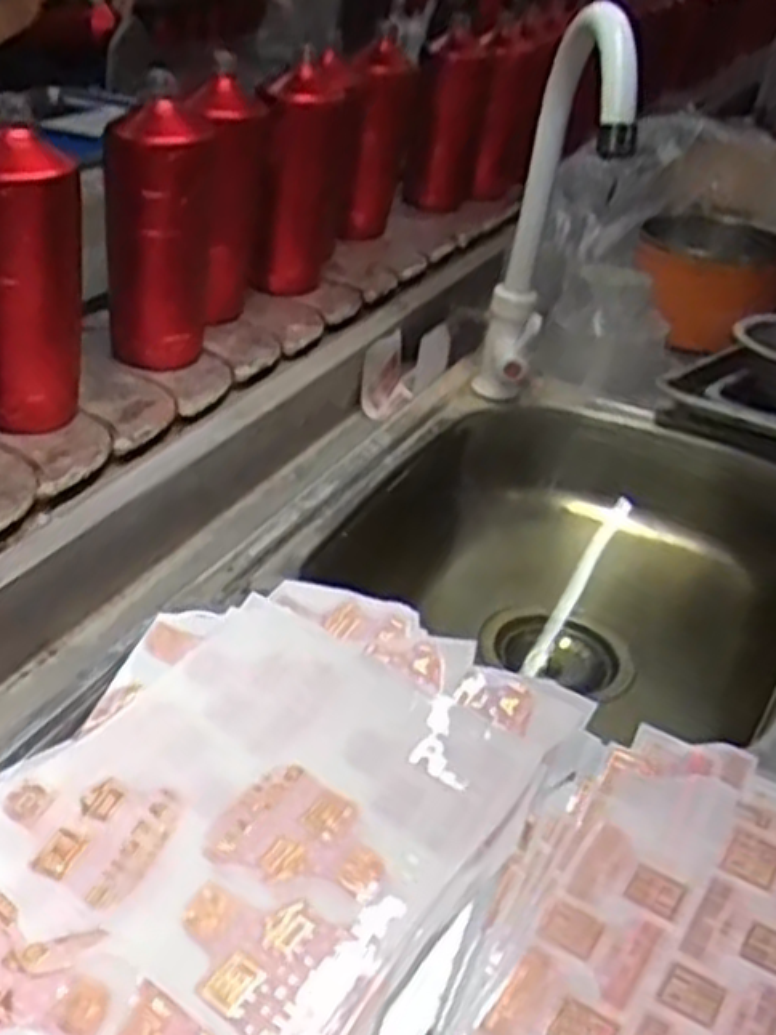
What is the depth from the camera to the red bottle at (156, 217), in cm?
83.8
